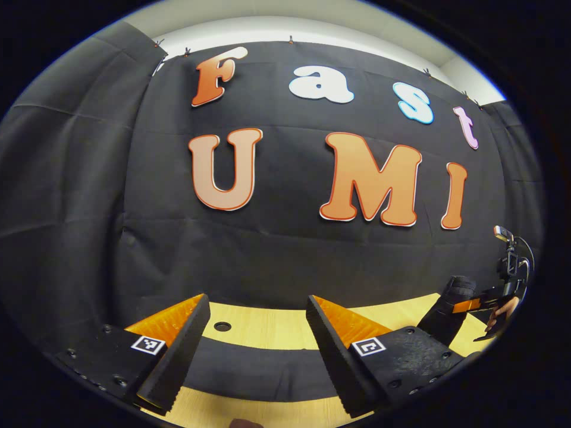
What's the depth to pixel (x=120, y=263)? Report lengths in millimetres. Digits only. 562
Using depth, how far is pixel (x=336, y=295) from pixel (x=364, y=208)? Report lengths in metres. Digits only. 0.38
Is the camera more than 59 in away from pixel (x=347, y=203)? no
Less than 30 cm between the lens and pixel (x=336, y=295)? no
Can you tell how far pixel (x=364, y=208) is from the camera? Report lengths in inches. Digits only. 24
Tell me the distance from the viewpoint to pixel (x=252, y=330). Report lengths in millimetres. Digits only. 515
